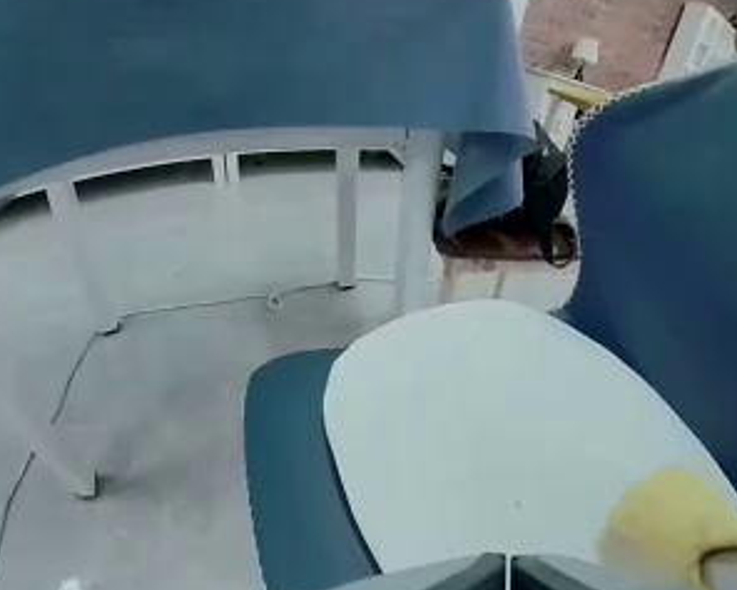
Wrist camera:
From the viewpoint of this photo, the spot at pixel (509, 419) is 284mm away.
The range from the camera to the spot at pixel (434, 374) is 330mm.
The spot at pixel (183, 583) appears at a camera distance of 546mm.
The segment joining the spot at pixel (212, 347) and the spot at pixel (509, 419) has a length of 908mm.
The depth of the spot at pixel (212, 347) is 1024mm.
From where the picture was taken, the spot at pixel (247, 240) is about 1496mm away.
